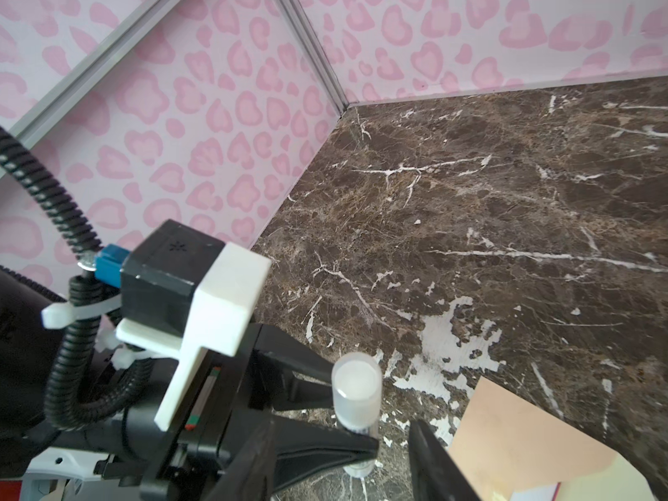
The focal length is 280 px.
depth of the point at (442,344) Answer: Approximately 0.345 m.
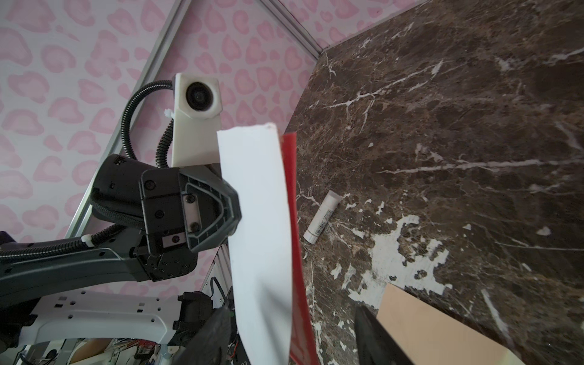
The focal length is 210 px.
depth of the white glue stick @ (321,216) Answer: Approximately 0.371 m.
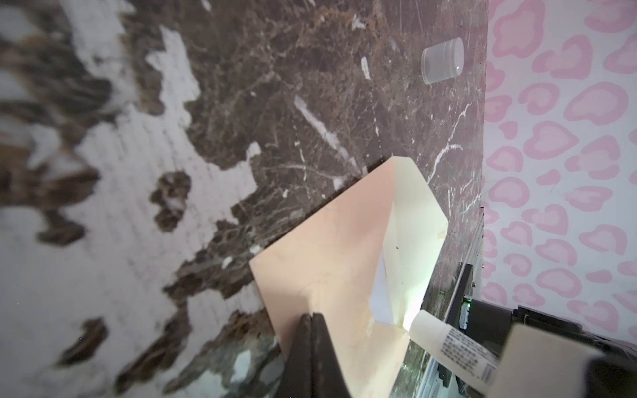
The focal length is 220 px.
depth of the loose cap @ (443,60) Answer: Approximately 0.171 m.
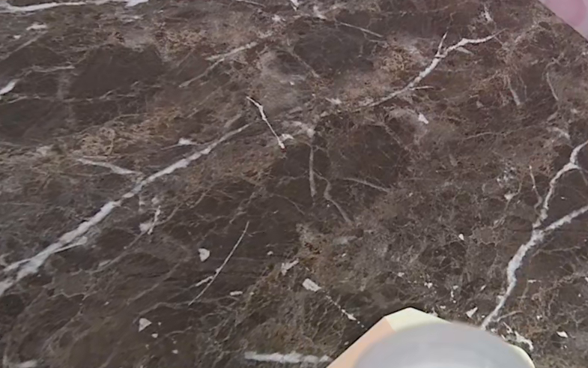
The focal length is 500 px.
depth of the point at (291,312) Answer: Approximately 0.319 m.
